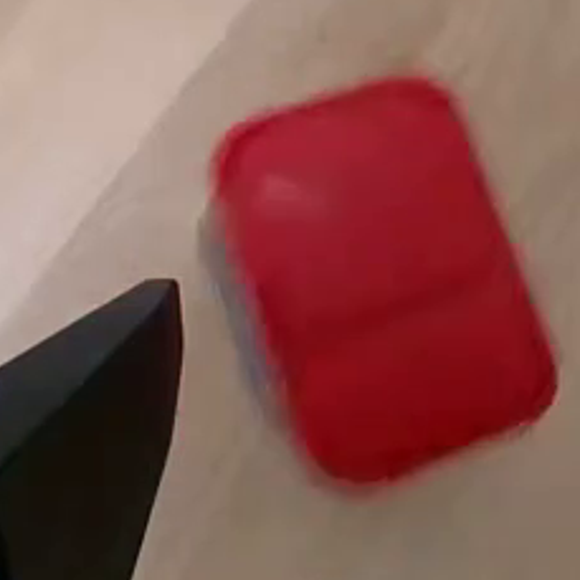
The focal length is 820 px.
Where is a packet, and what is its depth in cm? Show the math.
Location: (381, 274)
Endpoints: (300, 103), (439, 459)
Size in pixels = √((439 − 300)² + (459 − 103)²) = 382 px
True size ≈ 6.5 cm
Distance = focal length × true size / size in pixels = 820 × 6.5 / 382 = 14.0 cm
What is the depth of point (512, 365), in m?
0.139
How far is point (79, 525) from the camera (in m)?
0.076
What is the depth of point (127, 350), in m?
0.087
